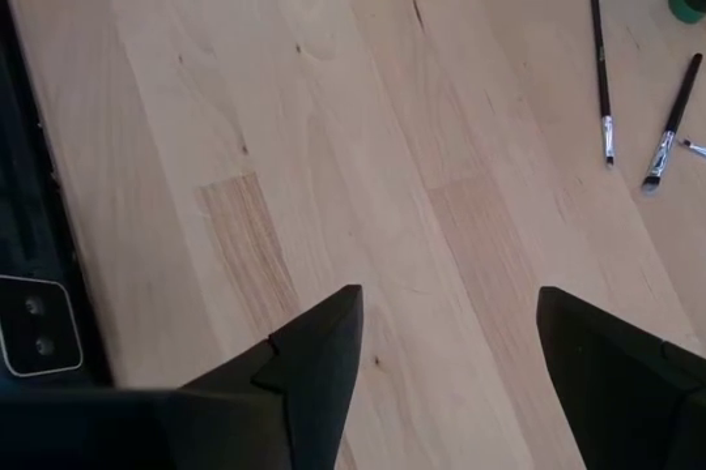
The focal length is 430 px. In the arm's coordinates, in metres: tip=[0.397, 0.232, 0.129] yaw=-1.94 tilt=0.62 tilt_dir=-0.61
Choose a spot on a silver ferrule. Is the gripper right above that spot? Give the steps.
Silver ferrule: at (662, 154)
Where the gripper would land: (391, 321)
Offset right in the image ≈ 0.195 m
Offset up in the image ≈ 0.122 m
Image right, in the arm's axes = (cos(yaw), sin(yaw)) = (cos(-1.94), sin(-1.94)) = (-0.361, -0.933)
Image up, in the arm's axes = (-sin(yaw), cos(yaw)) = (0.933, -0.361)
Move = offset right × image right + offset up × image up = 0.195 × (-0.361, -0.933) + 0.122 × (0.933, -0.361) = (0.043, -0.226) m
New position = tip + move = (0.397, 0.232) + (0.043, -0.226) = (0.440, 0.006) m
Length of the move = √(0.043² + (-0.226)²) = 0.230 m
Lined up (within 0.02 m)? 0.230 ≥ 0.02, so no
